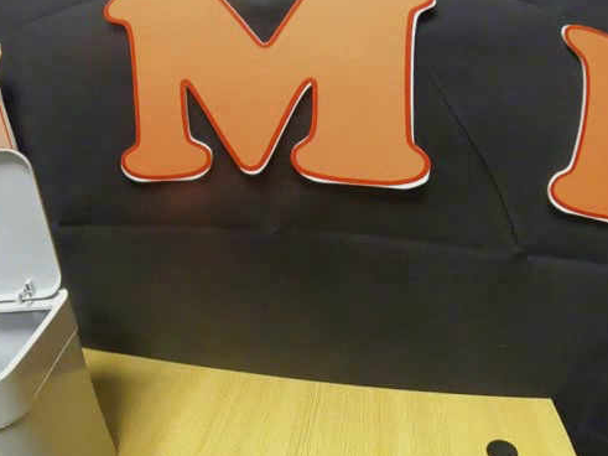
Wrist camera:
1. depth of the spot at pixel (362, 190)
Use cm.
44.7 cm
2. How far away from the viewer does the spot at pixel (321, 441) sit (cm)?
50.4 cm
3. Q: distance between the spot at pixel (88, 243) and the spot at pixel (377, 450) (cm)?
55.1 cm
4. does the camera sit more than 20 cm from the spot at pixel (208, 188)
yes
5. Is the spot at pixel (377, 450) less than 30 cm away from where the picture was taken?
no
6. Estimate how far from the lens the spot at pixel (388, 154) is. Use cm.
42.0 cm
